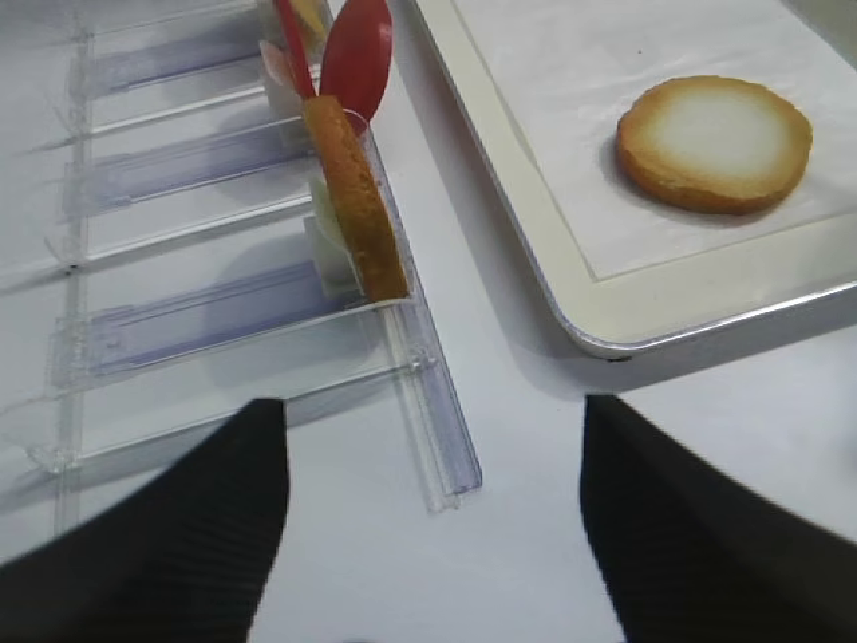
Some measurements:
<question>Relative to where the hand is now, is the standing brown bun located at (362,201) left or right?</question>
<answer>left</answer>
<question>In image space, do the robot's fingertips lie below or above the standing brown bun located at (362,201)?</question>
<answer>below</answer>
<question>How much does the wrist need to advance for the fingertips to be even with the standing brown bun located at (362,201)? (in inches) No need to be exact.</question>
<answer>6 in</answer>
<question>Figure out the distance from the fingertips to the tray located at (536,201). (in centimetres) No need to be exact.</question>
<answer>27 cm</answer>
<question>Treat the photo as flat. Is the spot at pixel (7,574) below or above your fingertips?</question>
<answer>below</answer>
